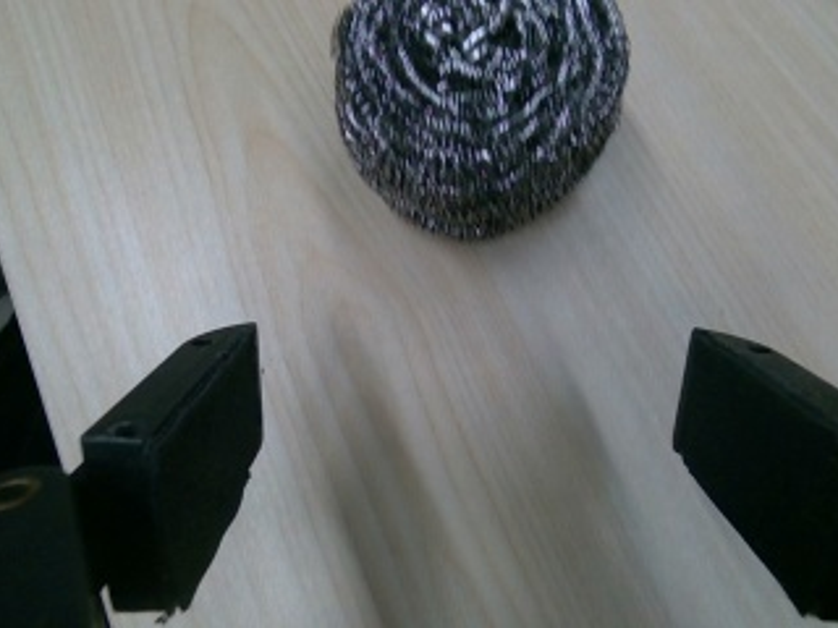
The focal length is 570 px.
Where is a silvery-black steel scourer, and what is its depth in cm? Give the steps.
Position in the image: (480, 82)
Edges: (339, 119), (616, 119)
Apparent span = 616 − 339 = 277 px
Real span ≈ 5.5 cm
Depth = focal length × real span ÷ apparent span = 570 × 5.5 ÷ 277 = 11.3 cm
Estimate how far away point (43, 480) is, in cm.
6.1
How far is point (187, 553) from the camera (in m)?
0.068
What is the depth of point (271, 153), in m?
0.143
